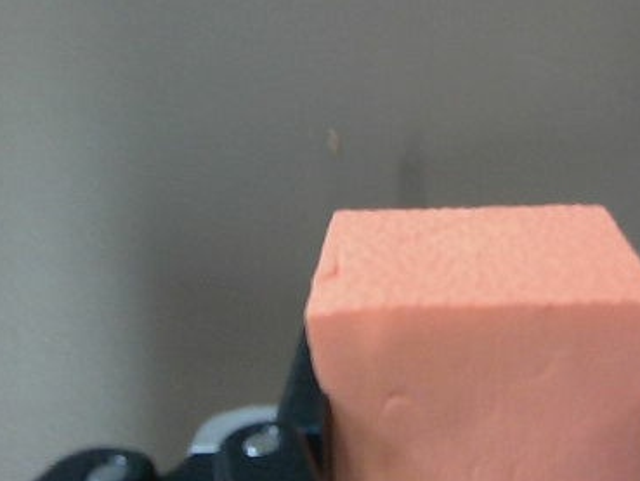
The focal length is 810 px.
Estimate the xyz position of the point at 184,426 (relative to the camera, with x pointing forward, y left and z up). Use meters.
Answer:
(0.235, 0.037, -0.051)

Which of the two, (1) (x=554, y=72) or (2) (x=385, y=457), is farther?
(1) (x=554, y=72)

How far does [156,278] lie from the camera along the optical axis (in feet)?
0.745

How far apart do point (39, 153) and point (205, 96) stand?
0.047 m

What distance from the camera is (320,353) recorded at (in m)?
0.134

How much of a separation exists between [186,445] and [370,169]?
9.3 cm

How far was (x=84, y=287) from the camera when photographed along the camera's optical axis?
0.230m

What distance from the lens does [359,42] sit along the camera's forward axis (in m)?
0.207

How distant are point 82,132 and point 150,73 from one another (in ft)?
0.079

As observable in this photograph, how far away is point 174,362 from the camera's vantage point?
9.11 inches

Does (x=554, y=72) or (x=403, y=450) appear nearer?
(x=403, y=450)

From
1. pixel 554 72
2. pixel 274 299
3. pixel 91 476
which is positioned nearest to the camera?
pixel 91 476

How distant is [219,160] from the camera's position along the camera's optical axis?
218 millimetres

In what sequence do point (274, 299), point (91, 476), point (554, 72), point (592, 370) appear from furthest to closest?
point (274, 299)
point (554, 72)
point (592, 370)
point (91, 476)

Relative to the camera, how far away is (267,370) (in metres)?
0.229

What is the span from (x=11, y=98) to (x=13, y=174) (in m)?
0.020

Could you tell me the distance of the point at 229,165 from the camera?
0.218m

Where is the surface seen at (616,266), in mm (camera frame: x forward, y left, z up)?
(136, -51, -5)

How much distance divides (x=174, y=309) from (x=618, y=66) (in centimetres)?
13.5

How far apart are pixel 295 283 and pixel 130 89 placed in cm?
6.7

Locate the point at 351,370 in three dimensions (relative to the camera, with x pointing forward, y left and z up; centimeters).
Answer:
(13.4, -0.5, -2.1)

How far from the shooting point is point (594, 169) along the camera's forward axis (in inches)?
8.15
